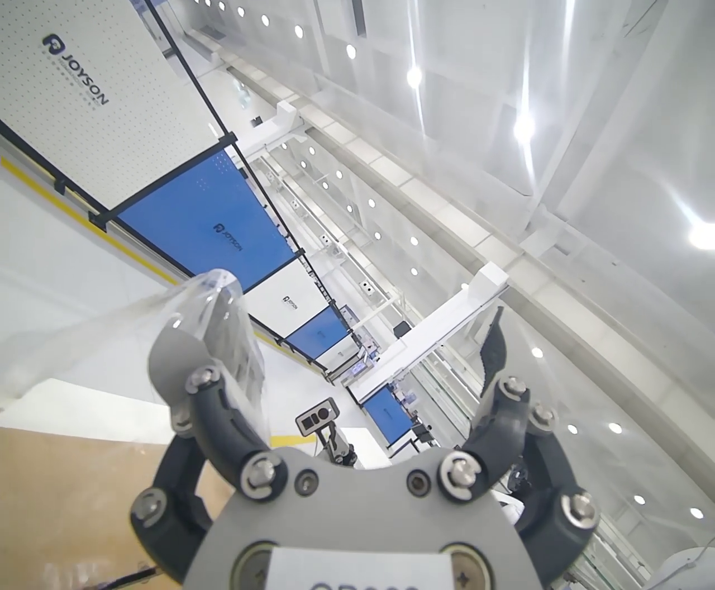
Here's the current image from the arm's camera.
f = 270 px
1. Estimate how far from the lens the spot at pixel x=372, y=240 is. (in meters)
8.51 metres
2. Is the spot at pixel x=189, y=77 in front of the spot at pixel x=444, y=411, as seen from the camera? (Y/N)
Y
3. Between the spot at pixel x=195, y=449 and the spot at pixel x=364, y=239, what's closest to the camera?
the spot at pixel x=195, y=449
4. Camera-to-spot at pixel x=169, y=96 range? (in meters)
1.58 metres
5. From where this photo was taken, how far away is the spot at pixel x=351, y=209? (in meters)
8.41 metres
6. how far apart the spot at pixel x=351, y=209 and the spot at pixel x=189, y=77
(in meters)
6.99 metres
